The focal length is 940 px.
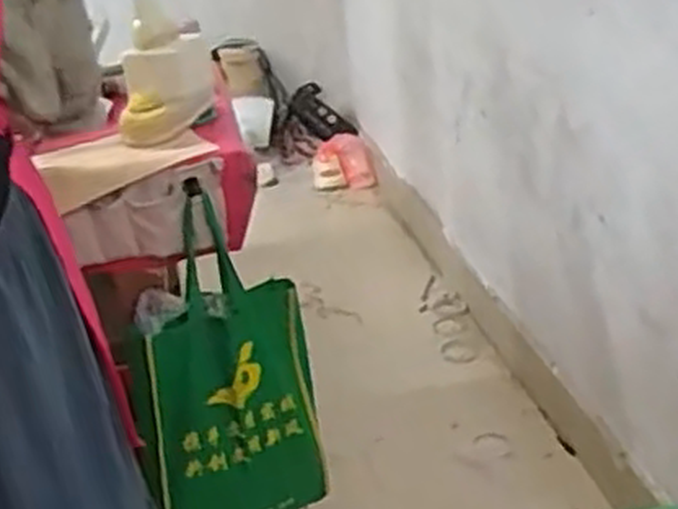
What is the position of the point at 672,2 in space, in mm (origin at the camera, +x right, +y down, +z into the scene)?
(472, -357, 1354)

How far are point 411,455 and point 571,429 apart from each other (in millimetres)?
324

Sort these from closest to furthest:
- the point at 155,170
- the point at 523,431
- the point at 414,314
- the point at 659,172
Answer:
the point at 155,170 < the point at 659,172 < the point at 523,431 < the point at 414,314

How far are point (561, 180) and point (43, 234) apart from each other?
1.138m

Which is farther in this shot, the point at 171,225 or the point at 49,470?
the point at 171,225

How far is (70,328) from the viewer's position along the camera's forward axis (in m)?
1.027

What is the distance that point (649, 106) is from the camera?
59.30 inches

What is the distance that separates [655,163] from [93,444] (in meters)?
0.995

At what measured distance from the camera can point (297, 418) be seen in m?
1.518

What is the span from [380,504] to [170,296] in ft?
2.036

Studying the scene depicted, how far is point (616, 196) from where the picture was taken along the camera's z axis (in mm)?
1688

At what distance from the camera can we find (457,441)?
194.1cm

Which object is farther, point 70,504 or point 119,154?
point 119,154

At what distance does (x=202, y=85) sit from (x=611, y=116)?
694 mm

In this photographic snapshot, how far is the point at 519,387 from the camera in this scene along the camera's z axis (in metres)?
2.132

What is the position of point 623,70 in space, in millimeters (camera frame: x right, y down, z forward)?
(464, -299, 1558)

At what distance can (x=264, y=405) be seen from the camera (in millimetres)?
1494

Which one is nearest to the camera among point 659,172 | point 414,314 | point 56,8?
point 56,8

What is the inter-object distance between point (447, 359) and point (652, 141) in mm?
910

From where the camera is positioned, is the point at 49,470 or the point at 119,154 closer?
the point at 49,470

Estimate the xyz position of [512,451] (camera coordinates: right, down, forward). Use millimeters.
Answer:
(346, 393, 1905)

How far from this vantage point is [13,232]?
37.49 inches

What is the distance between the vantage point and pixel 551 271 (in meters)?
1.975
